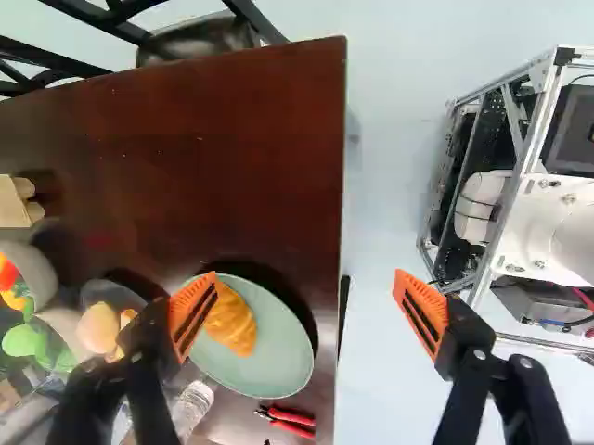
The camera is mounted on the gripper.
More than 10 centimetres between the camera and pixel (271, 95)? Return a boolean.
True
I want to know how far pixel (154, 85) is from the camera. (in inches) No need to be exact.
10 inches
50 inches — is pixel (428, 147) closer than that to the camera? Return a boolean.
True
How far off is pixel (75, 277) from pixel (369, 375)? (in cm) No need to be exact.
130 centimetres
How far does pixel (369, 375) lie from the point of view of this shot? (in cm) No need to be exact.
119 centimetres
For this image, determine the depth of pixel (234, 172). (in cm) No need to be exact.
27 centimetres
